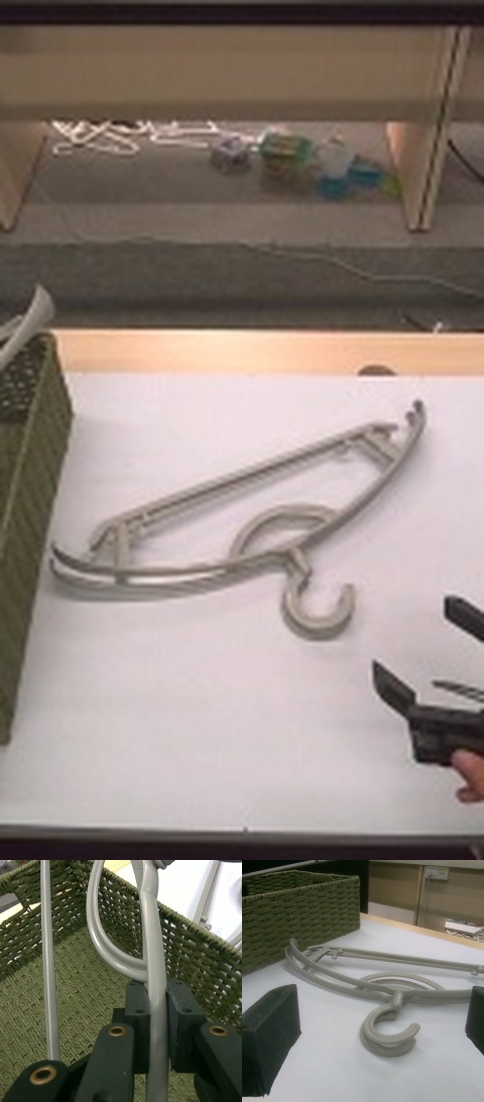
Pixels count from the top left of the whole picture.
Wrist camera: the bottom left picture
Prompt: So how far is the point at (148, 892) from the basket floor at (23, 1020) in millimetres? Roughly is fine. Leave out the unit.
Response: 239

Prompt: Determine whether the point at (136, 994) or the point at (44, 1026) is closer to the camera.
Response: point at (136, 994)

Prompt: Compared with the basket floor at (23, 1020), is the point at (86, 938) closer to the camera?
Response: nope

